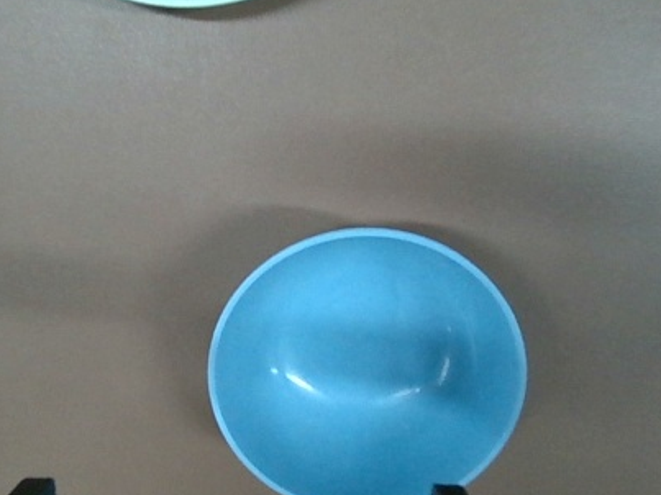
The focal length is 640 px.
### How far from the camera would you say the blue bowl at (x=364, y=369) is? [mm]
321 mm

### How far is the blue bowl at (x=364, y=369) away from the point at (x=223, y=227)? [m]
0.100 m

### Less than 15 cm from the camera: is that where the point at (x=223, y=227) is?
Nope

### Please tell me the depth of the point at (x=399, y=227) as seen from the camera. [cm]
31.2 cm

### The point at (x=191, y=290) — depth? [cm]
31.7 cm

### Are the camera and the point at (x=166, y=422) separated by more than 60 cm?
Nope

